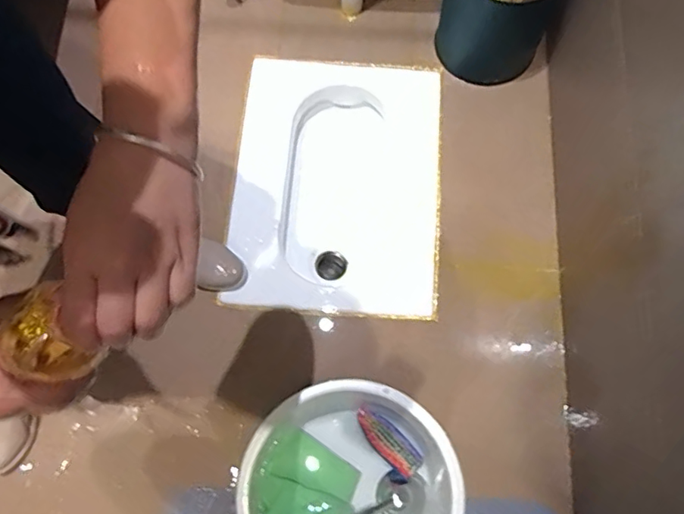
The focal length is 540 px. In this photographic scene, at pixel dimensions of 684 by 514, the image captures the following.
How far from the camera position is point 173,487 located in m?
0.95

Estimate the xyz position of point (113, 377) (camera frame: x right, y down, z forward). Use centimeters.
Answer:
(-43.2, 23.1, 99.9)

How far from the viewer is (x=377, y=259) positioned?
3.863ft

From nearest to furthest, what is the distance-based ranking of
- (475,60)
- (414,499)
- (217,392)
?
(414,499)
(217,392)
(475,60)

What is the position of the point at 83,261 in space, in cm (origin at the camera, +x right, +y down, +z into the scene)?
(-14.4, 0.3, 29.9)

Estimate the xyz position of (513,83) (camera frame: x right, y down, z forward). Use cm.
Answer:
(37.2, -37.1, 119.5)

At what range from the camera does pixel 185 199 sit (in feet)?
1.06

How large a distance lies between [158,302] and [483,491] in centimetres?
83.0

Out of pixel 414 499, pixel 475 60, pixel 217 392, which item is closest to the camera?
pixel 414 499

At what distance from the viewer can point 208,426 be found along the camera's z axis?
99.1cm

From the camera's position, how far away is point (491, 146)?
1.16m

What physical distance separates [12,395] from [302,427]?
2.086 feet

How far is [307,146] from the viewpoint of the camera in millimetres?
1326

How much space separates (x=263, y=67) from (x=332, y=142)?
228mm

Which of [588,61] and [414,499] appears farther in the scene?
[588,61]

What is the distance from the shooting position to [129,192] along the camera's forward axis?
0.30 m

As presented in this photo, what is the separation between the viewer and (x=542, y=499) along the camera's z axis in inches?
36.06

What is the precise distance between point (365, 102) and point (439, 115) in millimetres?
177

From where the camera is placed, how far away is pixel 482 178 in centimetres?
113.5

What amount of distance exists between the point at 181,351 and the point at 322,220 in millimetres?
454

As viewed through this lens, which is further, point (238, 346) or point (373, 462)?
point (238, 346)

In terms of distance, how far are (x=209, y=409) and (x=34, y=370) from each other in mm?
678

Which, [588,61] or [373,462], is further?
[588,61]
